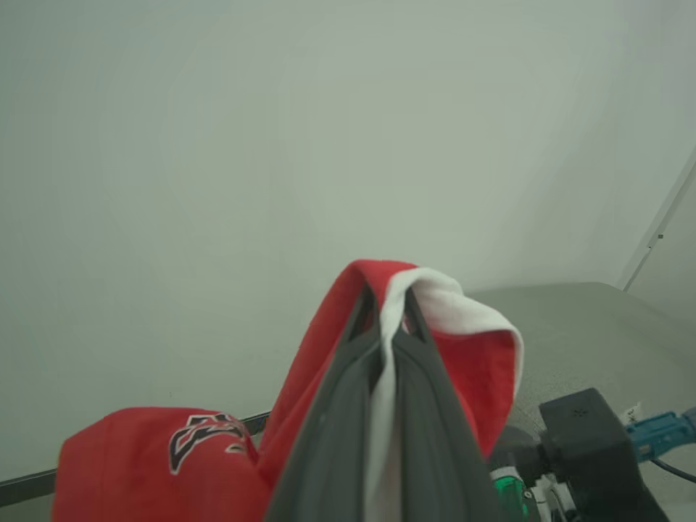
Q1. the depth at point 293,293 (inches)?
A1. 24.6 in

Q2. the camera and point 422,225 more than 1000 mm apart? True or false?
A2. false

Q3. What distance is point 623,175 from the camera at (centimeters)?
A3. 103.6 cm

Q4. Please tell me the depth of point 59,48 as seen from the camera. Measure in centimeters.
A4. 34.8 cm

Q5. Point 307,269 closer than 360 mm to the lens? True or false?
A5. false

